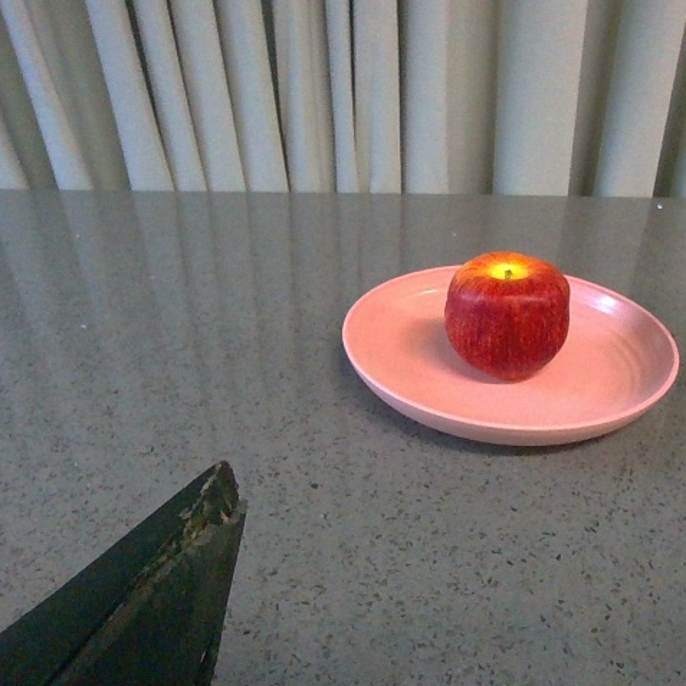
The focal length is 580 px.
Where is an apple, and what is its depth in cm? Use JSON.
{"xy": [508, 298], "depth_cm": 30.2}
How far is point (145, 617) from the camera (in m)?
0.070
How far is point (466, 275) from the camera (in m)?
0.325
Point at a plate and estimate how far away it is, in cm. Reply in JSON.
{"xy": [616, 366], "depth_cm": 34.8}
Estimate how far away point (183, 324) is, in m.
0.402
